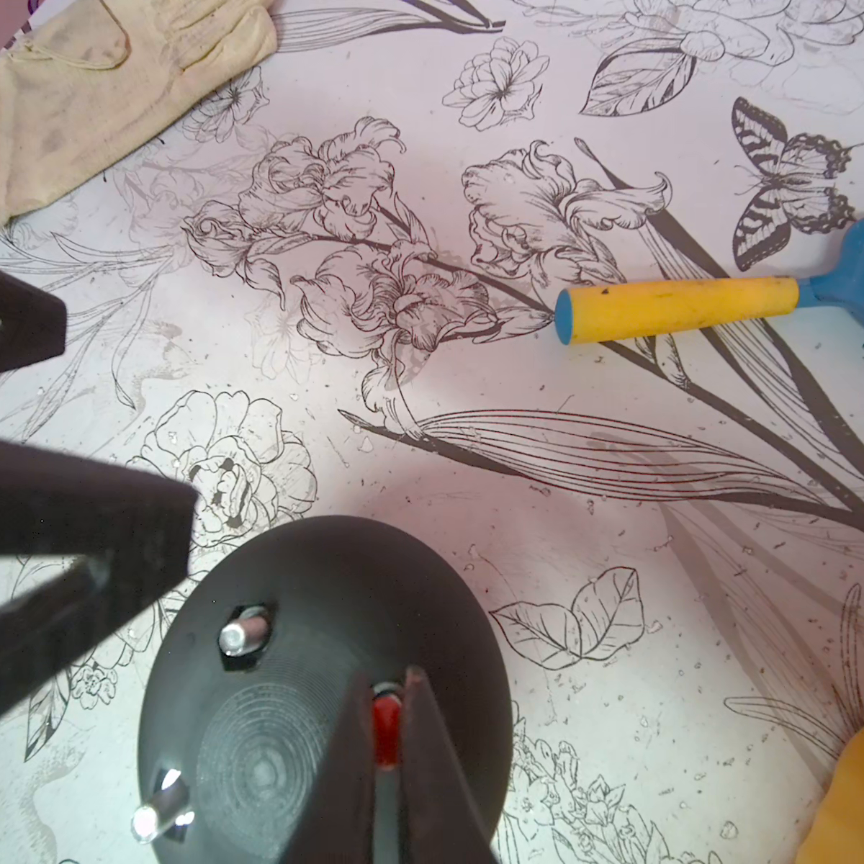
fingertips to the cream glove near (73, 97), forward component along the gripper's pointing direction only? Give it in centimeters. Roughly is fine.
33cm

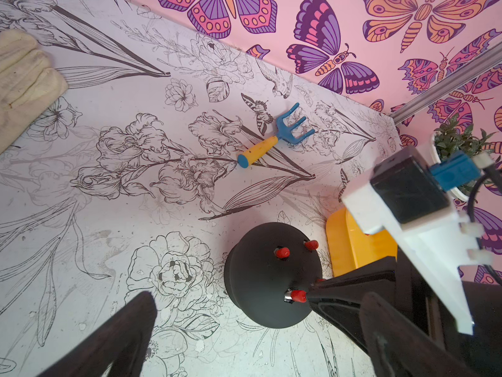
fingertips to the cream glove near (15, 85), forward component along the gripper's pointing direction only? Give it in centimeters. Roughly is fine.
21cm

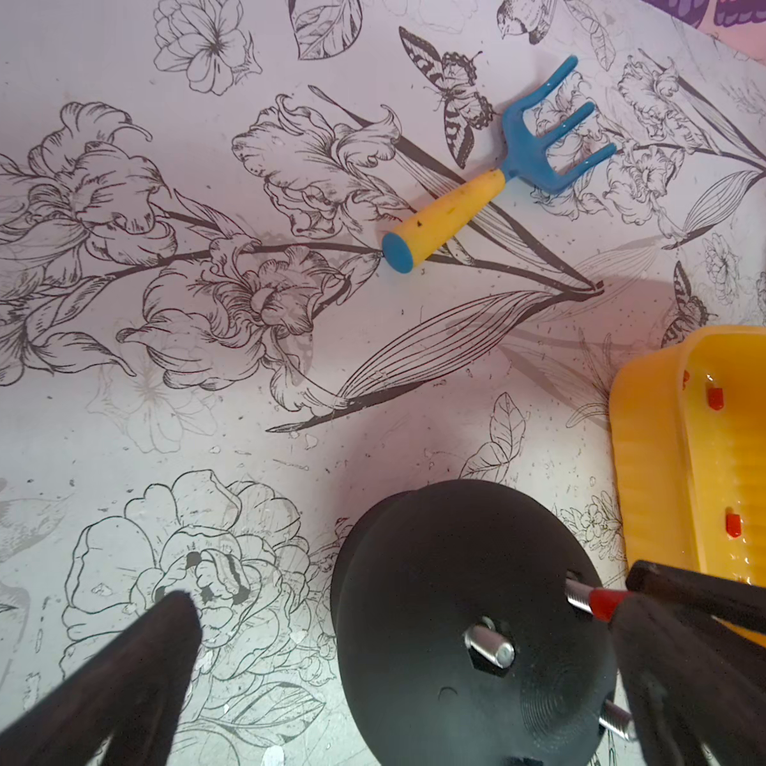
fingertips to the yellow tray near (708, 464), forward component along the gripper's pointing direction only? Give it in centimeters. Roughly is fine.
23cm

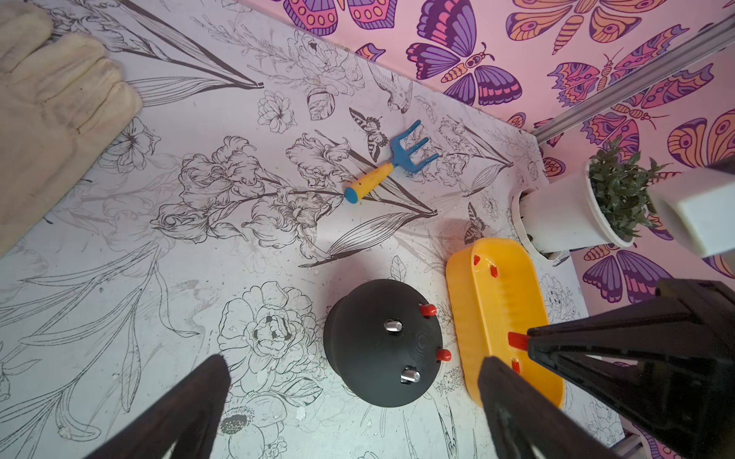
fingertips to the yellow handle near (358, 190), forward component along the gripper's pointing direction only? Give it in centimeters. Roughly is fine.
29cm

